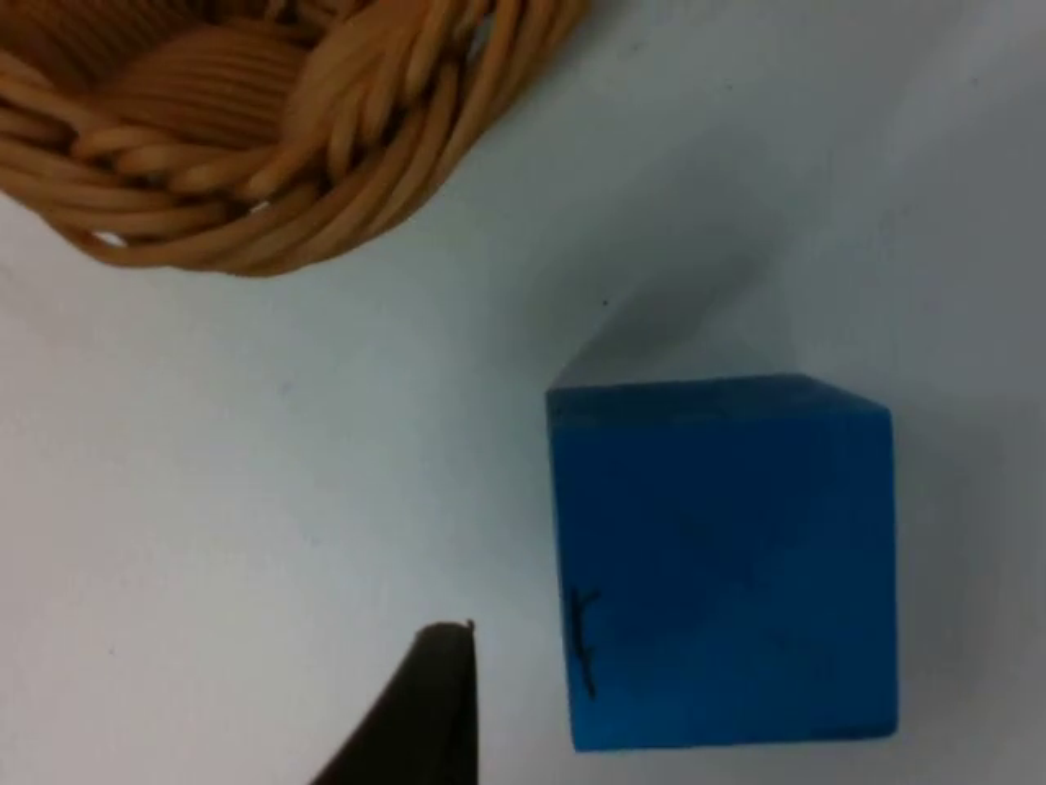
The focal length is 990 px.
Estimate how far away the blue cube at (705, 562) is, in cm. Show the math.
Real size ≈ 4.9 cm
Edges: (560, 569), (895, 553)
Size in the image = √((895 - 560)² + (569 - 553)²) = 335 px
Depth = focal length · real size / size in the image = 990 · 4.9 / 335 = 14.5 cm
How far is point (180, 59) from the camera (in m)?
0.147
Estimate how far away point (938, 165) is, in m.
0.187
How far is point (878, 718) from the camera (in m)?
0.150
